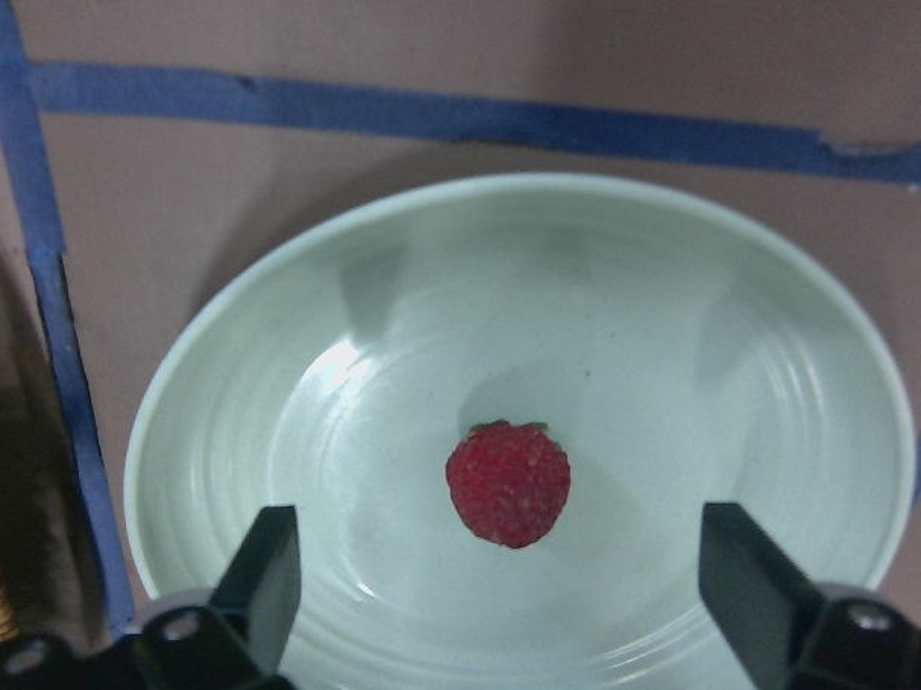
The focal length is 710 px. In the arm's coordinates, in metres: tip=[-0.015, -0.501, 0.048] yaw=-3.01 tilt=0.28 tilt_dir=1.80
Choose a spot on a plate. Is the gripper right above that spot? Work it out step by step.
Plate: pixel (697, 363)
Going straight down, the gripper lands at: (496, 495)
Offset right in the image: about 0.051 m
Offset up in the image: about 0.022 m
Image right, in the arm's axes = (cos(yaw), sin(yaw)) = (cos(-3.01), sin(-3.01)) = (-0.991, -0.131)
Image up, in the arm's axes = (-sin(yaw), cos(yaw)) = (0.131, -0.991)
Move = offset right * image right + offset up * image up = 0.051 * (-0.991, -0.131) + 0.022 * (0.131, -0.991) = (-0.048, -0.028) m
New position = tip + move = (-0.015, -0.501) + (-0.048, -0.028) = (-0.063, -0.529) m
Distance to move = sqrt((-0.048)^2 + (-0.028)^2) = 0.056 m
Lined up (within 0.02 m)? 0.056 >= 0.02, so no
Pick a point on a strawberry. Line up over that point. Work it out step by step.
Strawberry: pixel (507, 473)
Going straight down, the gripper lands at: (496, 495)
Offset right in the image: about 0.003 m
Offset up in the image: about 0.005 m
Image right, in the arm's axes = (cos(yaw), sin(yaw)) = (cos(-3.01), sin(-3.01)) = (-0.991, -0.131)
Image up, in the arm's axes = (-sin(yaw), cos(yaw)) = (0.131, -0.991)
Move = offset right * image right + offset up * image up = 0.003 * (-0.991, -0.131) + 0.005 * (0.131, -0.991) = (-0.002, -0.005) m
New position = tip + move = (-0.015, -0.501) + (-0.002, -0.005) = (-0.017, -0.506) m
Distance to move = sqrt((-0.002)^2 + (-0.005)^2) = 0.005 m
Lined up to begin with (within 0.02 m)? 0.005 < 0.02, so yes
